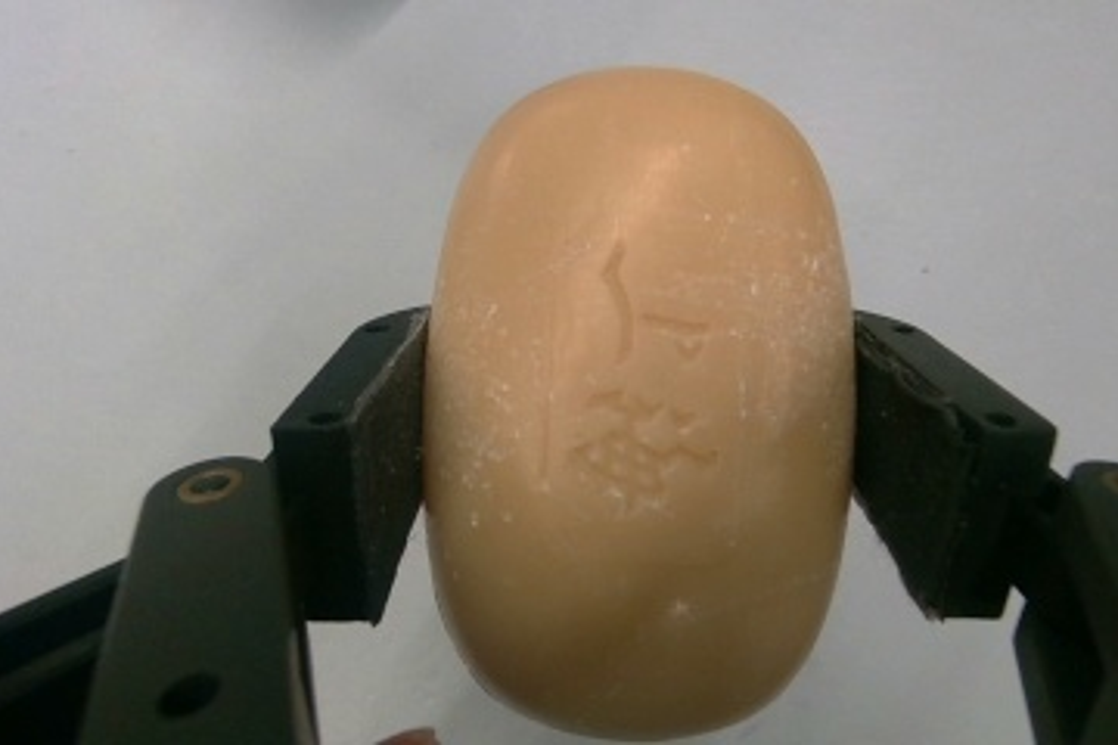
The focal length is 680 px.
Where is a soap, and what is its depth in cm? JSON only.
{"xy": [641, 349], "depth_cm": 7.7}
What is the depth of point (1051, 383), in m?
0.179
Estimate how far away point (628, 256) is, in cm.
7.9
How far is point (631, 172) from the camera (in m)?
0.083
